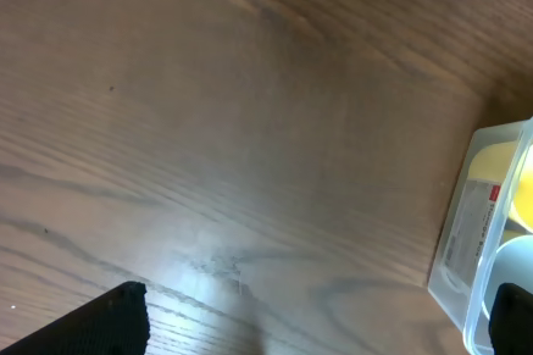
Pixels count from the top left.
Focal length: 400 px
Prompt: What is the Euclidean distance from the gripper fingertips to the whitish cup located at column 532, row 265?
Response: About 10.7 inches.

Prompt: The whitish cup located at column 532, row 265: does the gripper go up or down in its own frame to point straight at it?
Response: Down.

